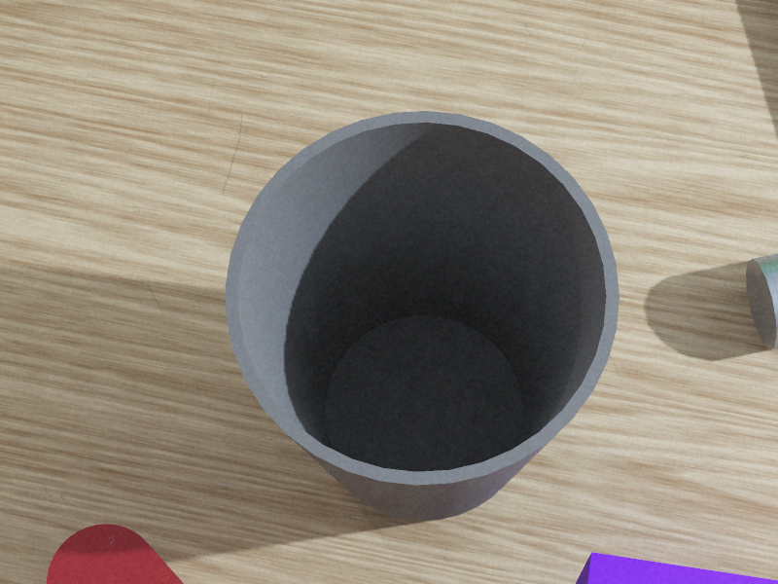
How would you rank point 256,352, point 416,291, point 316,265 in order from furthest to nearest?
point 416,291 → point 316,265 → point 256,352

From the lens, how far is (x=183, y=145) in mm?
523

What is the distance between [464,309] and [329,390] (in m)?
0.05

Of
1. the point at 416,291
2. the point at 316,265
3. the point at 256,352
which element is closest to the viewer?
the point at 256,352

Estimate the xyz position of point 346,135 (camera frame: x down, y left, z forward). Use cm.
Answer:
(-3.7, 1.0, 40.1)

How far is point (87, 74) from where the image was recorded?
0.53 metres

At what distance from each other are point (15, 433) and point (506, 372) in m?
0.14

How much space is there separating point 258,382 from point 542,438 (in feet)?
0.21

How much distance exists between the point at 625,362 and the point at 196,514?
132 mm

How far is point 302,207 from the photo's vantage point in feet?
1.36

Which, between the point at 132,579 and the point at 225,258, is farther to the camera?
the point at 225,258

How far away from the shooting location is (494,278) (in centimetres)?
46.2

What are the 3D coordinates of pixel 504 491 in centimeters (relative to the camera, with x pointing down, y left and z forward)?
(5.7, -3.3, 48.6)

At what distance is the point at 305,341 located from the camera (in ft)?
1.51

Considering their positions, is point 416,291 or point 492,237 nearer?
point 492,237

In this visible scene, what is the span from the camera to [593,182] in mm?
516

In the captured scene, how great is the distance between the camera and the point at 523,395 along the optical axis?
0.49m

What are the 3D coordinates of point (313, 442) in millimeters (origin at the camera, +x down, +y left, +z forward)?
(33, 17, 378)

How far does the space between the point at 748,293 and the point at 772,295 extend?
0.03 metres

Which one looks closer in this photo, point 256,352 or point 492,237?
point 256,352

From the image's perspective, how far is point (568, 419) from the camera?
14.87 inches

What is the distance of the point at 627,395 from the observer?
494 mm

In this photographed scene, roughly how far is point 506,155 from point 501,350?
0.338 feet
